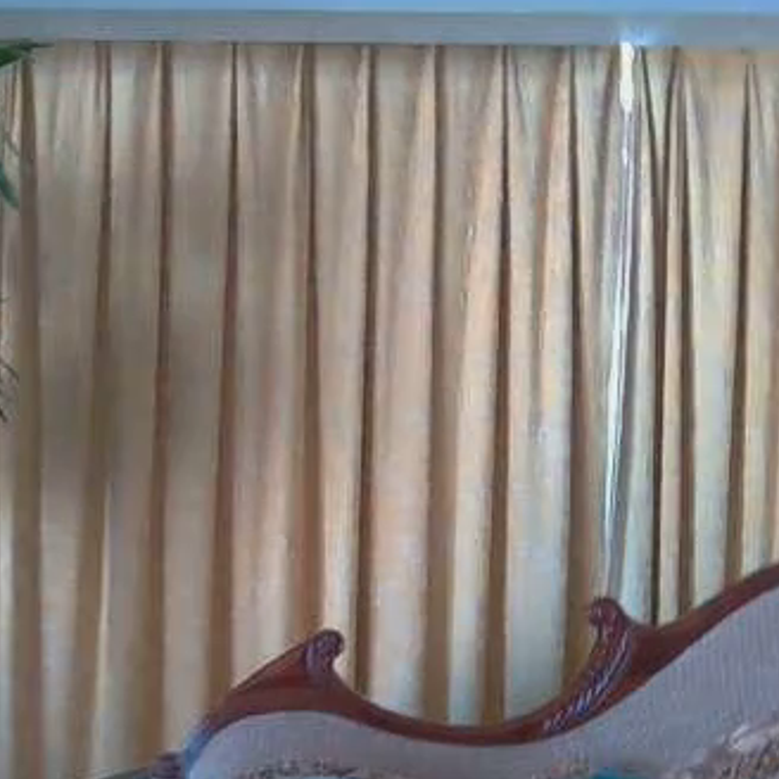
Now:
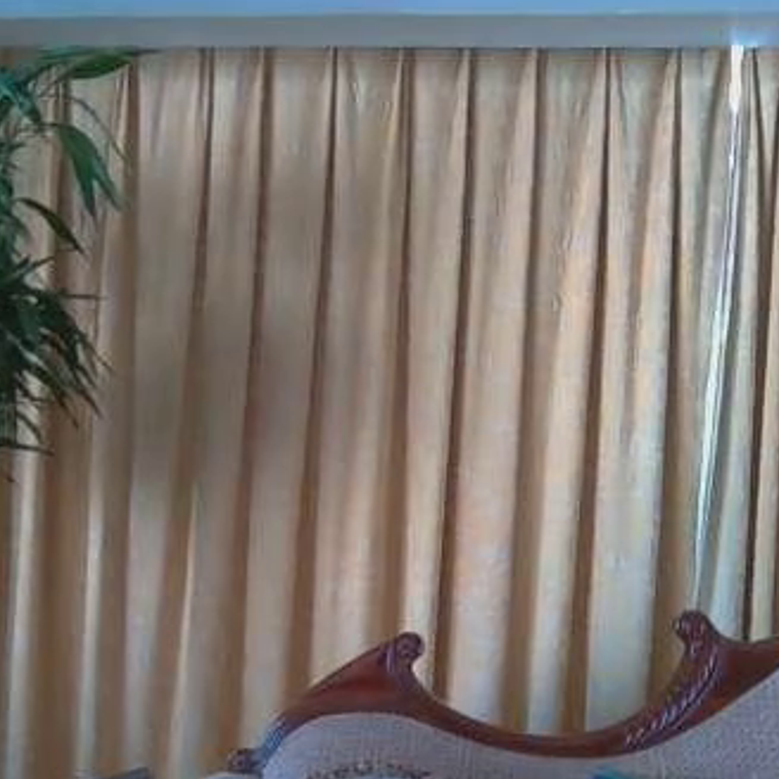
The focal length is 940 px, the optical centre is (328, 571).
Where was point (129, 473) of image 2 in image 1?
[38, 478]
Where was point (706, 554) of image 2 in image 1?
[614, 540]
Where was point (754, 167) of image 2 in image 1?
[646, 162]
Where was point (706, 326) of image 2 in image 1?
[607, 317]
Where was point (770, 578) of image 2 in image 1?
[675, 562]
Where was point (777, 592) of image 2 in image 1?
[682, 575]
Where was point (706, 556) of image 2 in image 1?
[614, 542]
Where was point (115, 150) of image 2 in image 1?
[10, 147]
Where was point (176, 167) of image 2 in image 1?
[75, 163]
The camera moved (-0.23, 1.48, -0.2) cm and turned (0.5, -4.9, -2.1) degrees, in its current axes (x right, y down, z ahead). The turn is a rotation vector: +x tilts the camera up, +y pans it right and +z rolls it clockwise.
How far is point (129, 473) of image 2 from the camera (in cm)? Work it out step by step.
In image 1: (38, 478)
Lens distortion: small
With the camera's turn undone = (38, 478) rotated by (-0.5, 4.9, 2.1) degrees = (128, 479)
Parallax in y = 479 - 473 = 6 px, too small to triangulate
Depth ≈ 251.4 cm
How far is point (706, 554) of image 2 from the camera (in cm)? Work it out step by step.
In image 1: (614, 540)
Lens distortion: small
With the camera's turn undone = (614, 540) rotated by (-0.5, 4.9, 2.1) degrees = (705, 560)
Parallax in y = 560 - 554 = 6 px, too small to triangulate
Depth ≈ 234.5 cm
